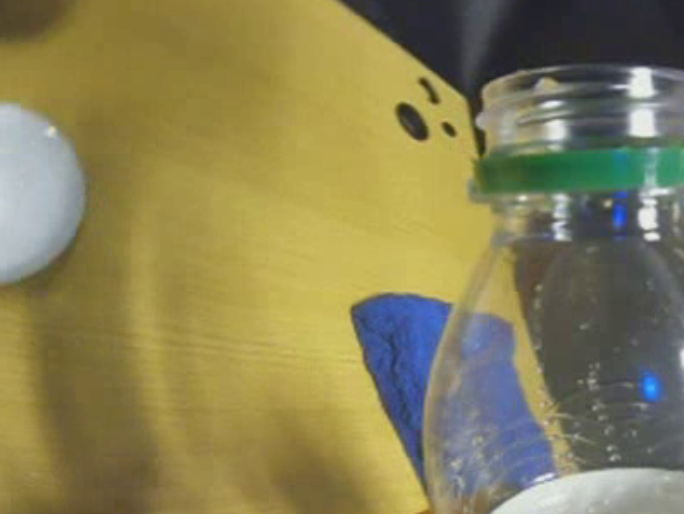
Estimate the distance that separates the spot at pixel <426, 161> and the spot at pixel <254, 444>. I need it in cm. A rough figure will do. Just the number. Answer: 32
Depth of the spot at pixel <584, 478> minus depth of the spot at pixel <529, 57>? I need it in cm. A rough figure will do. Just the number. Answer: -42
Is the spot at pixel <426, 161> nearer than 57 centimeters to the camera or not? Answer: Yes
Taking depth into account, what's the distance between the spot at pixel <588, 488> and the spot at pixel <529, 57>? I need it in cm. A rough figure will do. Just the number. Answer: 52
